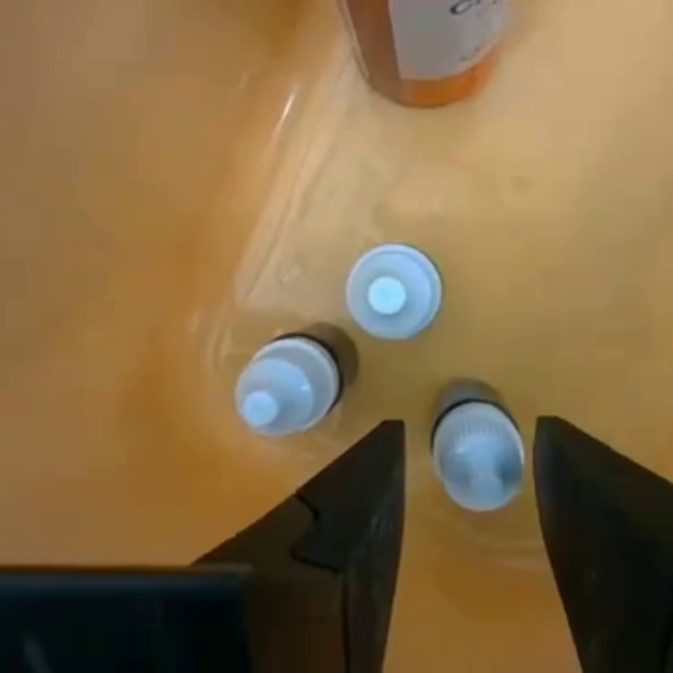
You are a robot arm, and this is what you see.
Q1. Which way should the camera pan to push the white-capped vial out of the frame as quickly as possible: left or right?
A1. Left.

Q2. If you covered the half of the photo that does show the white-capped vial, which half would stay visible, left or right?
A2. Left.

